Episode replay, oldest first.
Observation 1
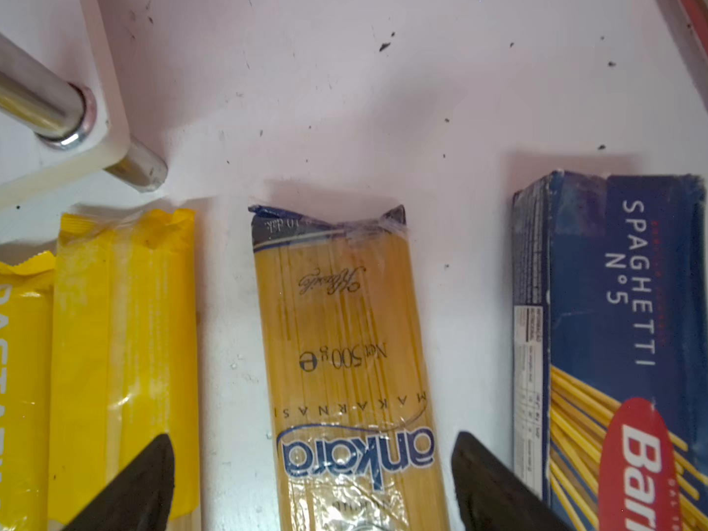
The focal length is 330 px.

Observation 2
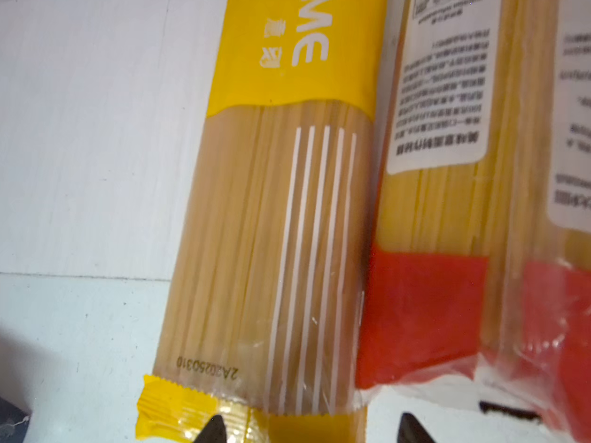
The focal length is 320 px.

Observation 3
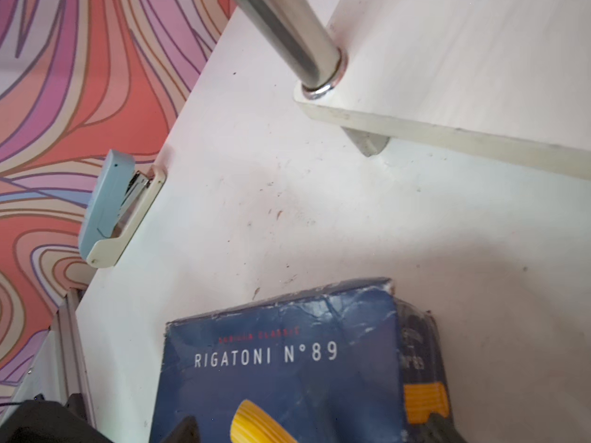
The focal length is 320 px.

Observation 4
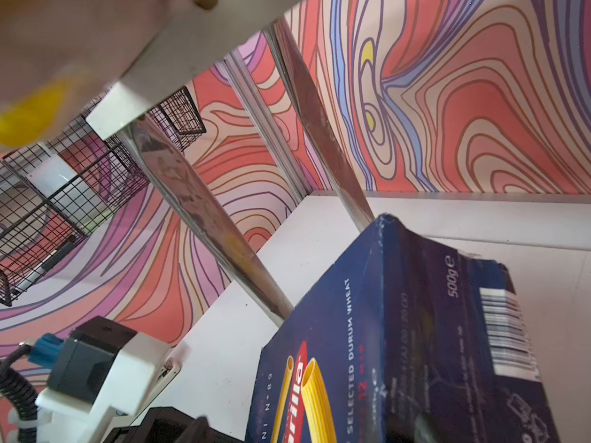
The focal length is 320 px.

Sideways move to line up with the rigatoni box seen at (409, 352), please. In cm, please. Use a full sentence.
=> The off-center distance of the rigatoni box seen at (409, 352) from the gripper centerline is 3.3 centimetres right.
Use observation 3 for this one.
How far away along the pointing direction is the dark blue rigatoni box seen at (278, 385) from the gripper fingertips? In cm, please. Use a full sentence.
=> The approach depth from the fingertips to the dark blue rigatoni box seen at (278, 385) is about 3.2 centimetres.
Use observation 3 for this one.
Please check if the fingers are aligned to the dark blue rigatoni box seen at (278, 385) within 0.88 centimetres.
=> Nope
